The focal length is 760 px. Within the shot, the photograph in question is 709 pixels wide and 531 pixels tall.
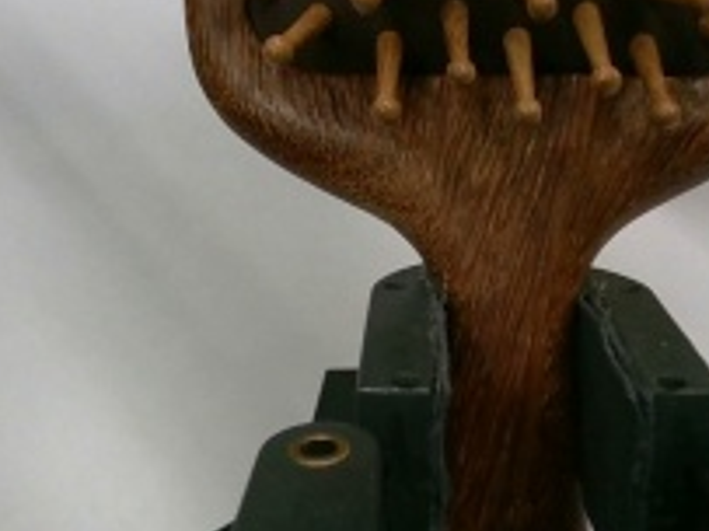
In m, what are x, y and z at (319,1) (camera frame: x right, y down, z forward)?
(-0.004, -0.029, 0.086)

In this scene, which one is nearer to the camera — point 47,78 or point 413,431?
point 413,431

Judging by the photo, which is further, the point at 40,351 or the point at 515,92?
the point at 40,351

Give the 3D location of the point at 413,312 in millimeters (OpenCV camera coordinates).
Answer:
(7, 5, 86)

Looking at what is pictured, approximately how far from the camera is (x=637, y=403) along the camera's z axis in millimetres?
69

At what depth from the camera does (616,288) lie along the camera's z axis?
0.296ft

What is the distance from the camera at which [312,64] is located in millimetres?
87

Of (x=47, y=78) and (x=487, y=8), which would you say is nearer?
(x=487, y=8)

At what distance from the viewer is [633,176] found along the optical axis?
84 mm

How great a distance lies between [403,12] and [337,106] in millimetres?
13

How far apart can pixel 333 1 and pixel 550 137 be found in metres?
0.029

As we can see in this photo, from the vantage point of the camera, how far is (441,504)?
73 millimetres

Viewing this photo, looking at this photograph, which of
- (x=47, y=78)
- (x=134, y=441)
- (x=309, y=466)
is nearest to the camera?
(x=309, y=466)

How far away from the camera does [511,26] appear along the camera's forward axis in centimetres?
8.4

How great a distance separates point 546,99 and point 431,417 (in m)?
0.039

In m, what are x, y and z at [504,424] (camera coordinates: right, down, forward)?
(0.017, 0.018, 0.086)

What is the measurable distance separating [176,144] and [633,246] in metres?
0.144

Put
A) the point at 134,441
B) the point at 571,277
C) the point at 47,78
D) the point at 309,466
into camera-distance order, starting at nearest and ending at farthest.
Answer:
the point at 309,466 → the point at 571,277 → the point at 134,441 → the point at 47,78

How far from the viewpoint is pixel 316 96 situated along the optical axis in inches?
3.43

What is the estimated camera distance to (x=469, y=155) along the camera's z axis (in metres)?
0.086

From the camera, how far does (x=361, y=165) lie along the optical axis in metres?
0.088

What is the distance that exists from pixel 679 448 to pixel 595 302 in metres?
0.023

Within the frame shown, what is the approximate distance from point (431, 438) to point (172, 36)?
0.243 meters
